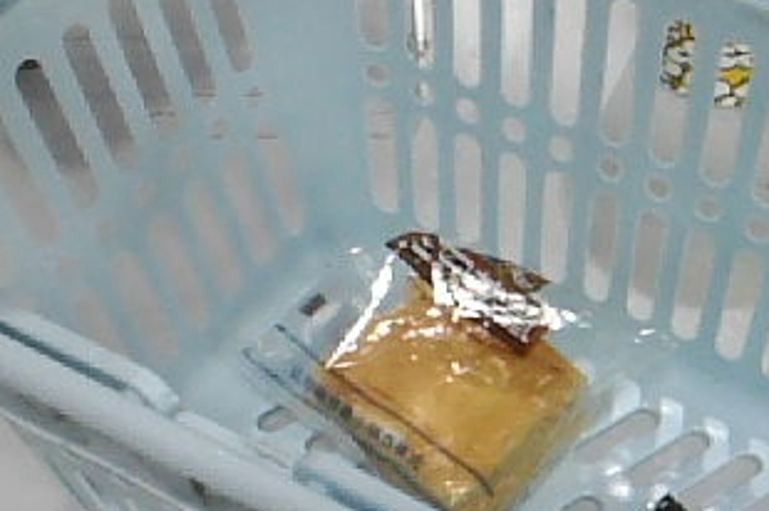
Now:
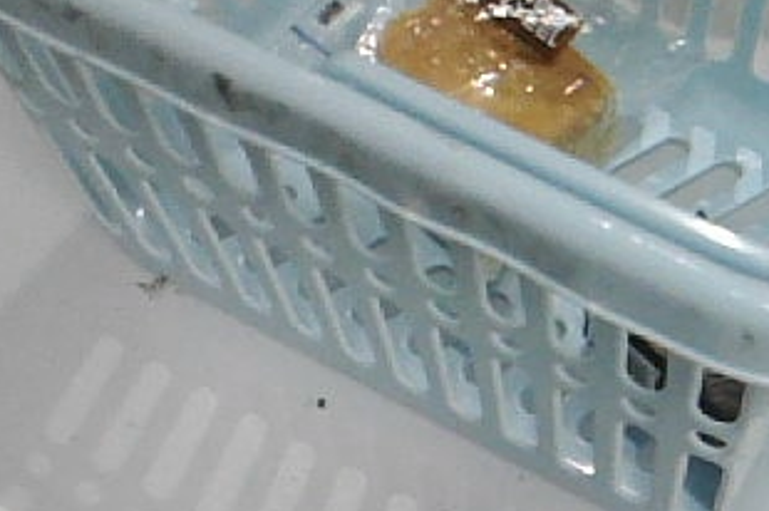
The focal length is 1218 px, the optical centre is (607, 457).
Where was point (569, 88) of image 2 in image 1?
[541, 380]
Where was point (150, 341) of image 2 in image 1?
out of view
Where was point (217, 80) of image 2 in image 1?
[193, 483]
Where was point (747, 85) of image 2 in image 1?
[713, 363]
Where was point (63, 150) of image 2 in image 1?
[49, 462]
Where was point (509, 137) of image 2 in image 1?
out of view
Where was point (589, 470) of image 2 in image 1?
out of view
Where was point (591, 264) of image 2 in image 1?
out of view
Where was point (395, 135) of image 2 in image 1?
out of view
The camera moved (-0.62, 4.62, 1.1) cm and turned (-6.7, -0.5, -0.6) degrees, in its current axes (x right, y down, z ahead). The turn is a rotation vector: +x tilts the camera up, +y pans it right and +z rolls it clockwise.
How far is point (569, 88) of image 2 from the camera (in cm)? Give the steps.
Same point in image 1: (541, 380)
Lens distortion: small
Corrected for the turn = (541, 380) rotated by (6.7, 0.5, 0.6) degrees = (552, 235)
Parallax in y = 235 - 88 = 147 px
Pixels from centre = 235 - 457 = -222 px
Depth = (focal length * move down - pixels from centre * move ahead) / parallax = (1218 * 4.62 - (-222) * 1.1) / 147 = (5627.16 - (-244.2)) / 147 = 5871.36 / 147 = 39.9 cm
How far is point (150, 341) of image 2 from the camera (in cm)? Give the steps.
Same point in image 1: out of view, so can't triangulate
Estimated depth ≈ 41.3 cm
